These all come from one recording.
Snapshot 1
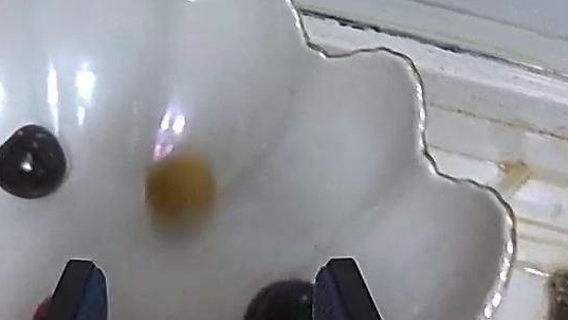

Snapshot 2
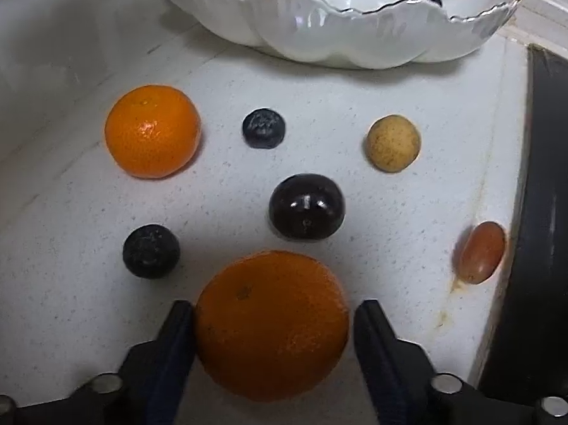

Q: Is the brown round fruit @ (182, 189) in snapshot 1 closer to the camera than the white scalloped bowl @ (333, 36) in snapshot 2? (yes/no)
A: no
